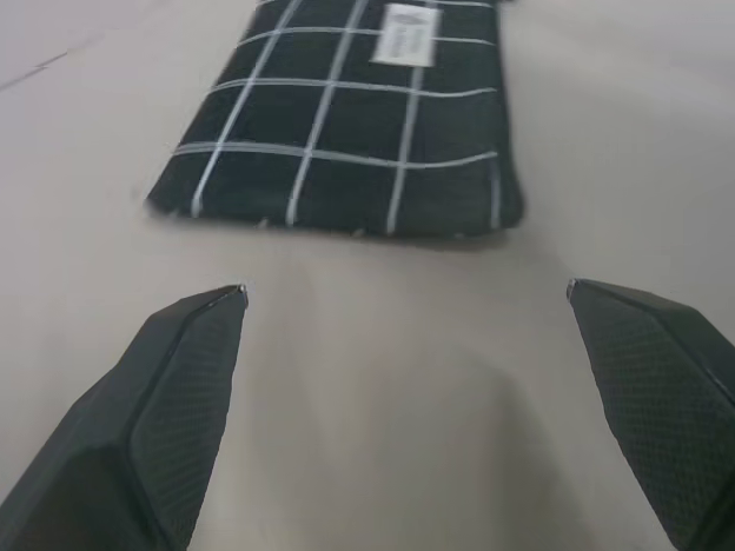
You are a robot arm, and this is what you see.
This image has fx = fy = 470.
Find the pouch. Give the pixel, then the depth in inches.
358,123, 5.9 inches

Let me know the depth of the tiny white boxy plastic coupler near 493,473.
I can't spot any tiny white boxy plastic coupler.

